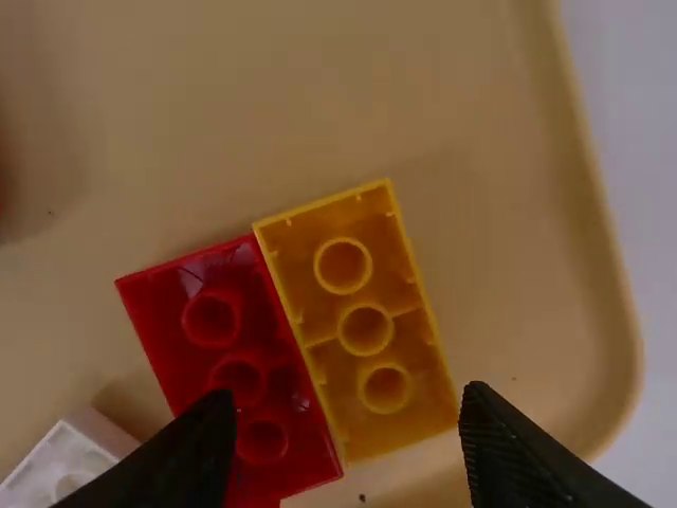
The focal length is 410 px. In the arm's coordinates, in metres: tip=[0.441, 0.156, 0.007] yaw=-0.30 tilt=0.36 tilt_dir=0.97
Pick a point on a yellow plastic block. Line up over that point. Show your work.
Yellow plastic block: at (396, 425)
Spot straight below the gripper: (347, 398)
Offset right in the picture ≈ 0.012 m
Offset up in the picture ≈ -0.009 m
Picture right, in the arm's axes = (cos(yaw), sin(yaw)) = (cos(-0.30), sin(-0.30)) = (0.955, -0.296)
Picture up, in the arm's axes = (-sin(yaw), cos(yaw)) = (0.296, 0.955)
Move = offset right * picture right + offset up * picture up = 0.012 * (0.955, -0.296) + (-0.009) * (0.296, 0.955) = (0.009, -0.012) m
Goal = tip + move = (0.441, 0.156) + (0.009, -0.012) = (0.450, 0.144) m
Length of the move = sqrt(0.009^2 + (-0.012)^2) = 0.015 m
Lined up before the move (within 0.02 m)? 0.015 < 0.02, so yes
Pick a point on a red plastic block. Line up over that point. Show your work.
Red plastic block: at (236, 339)
Spot straight below the gripper: (347, 398)
Offset right in the picture ≈ -0.027 m
Offset up in the picture ≈ 0.016 m
Picture right, in the arm's axes = (cos(yaw), sin(yaw)) = (cos(-0.30), sin(-0.30)) = (0.955, -0.296)
Picture up, in the arm's axes = (-sin(yaw), cos(yaw)) = (0.296, 0.955)
Move = offset right * picture right + offset up * picture up = -0.027 * (0.955, -0.296) + 0.016 * (0.296, 0.955) = (-0.021, 0.023) m
Goal = tip + move = (0.441, 0.156) + (-0.021, 0.023) = (0.420, 0.179) m
Length of the move = sqrt((-0.021)^2 + 0.023^2) = 0.031 m
Lined up before the move (within 0.02 m)? 0.031 >= 0.02, so no
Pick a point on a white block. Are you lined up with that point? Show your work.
White block: at (62, 461)
Spot straight below the gripper: (347, 398)
Offset right in the picture ≈ -0.075 m
Offset up in the picture ≈ -0.020 m
Picture right, in the arm's axes = (cos(yaw), sin(yaw)) = (cos(-0.30), sin(-0.30)) = (0.955, -0.296)
Picture up, in the arm's axes = (-sin(yaw), cos(yaw)) = (0.296, 0.955)
Move = offset right * picture right + offset up * picture up = -0.075 * (0.955, -0.296) + (-0.020) * (0.296, 0.955) = (-0.078, 0.003) m
Goal = tip + move = (0.441, 0.156) + (-0.078, 0.003) = (0.363, 0.159) m
Length of the move = sqrt((-0.078)^2 + 0.003^2) = 0.078 m
Lined up (within 0.02 m)? 0.078 >= 0.02, so no
